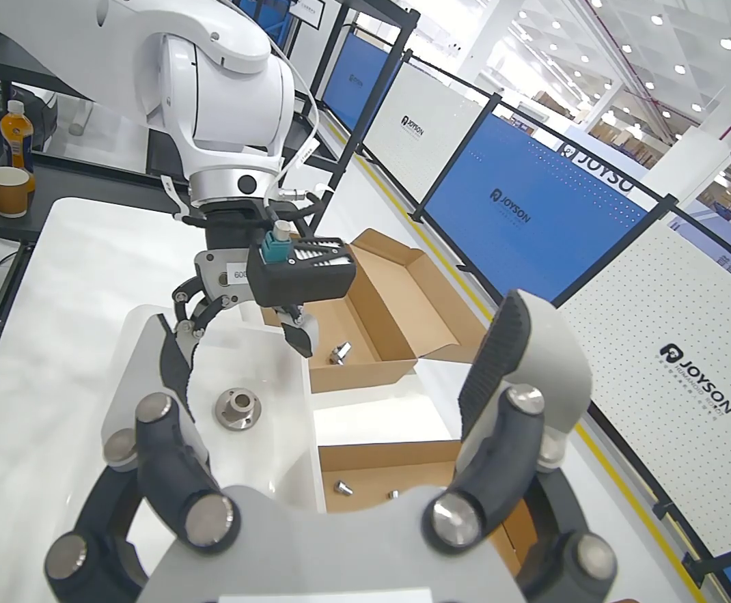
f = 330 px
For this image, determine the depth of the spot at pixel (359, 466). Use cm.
42.0 cm

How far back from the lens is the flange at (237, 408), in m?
0.384 m

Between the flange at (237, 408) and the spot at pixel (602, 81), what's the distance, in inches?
240.3 in

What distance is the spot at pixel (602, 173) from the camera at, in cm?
168.1 cm

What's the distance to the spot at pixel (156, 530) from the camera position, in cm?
28.6 cm

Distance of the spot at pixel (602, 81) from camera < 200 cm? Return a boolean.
false

